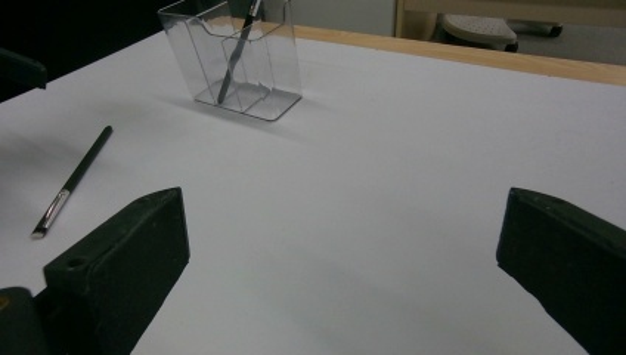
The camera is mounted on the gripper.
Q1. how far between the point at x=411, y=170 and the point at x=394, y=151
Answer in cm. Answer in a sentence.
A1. The Euclidean distance from the point at x=411, y=170 to the point at x=394, y=151 measures 2.7 centimetres.

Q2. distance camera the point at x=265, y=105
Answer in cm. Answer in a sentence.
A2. In camera coordinates, the point at x=265, y=105 has a depth of 32.3 centimetres.

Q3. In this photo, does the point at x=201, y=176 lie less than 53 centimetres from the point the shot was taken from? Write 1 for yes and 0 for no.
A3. 1

